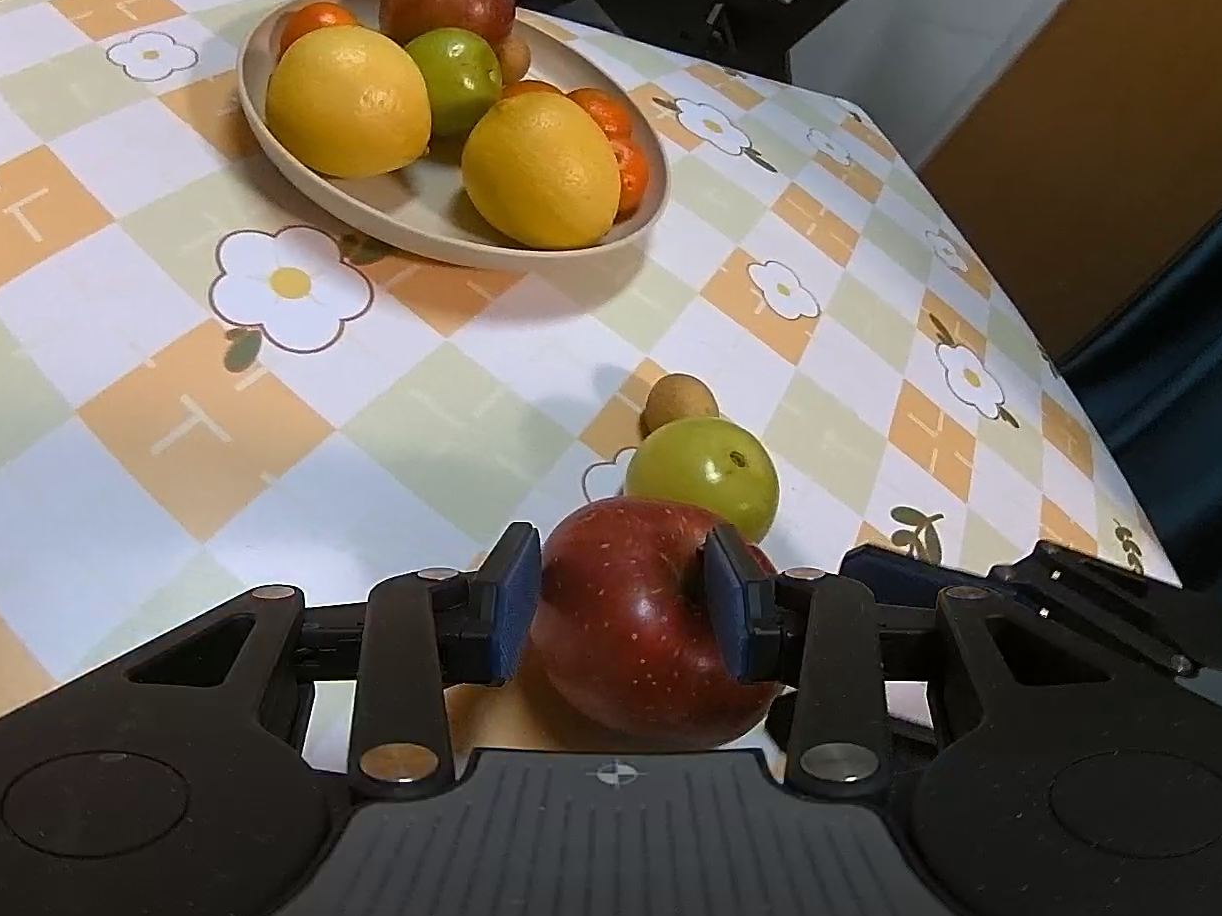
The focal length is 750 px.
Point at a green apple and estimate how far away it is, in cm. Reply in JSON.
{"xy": [709, 464], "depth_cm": 21.2}
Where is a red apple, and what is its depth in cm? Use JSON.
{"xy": [625, 644], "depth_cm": 14.3}
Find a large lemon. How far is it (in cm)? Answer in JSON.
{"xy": [347, 98], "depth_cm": 23.1}
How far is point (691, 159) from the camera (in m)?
0.407
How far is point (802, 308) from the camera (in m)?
0.363
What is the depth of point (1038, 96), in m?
0.736
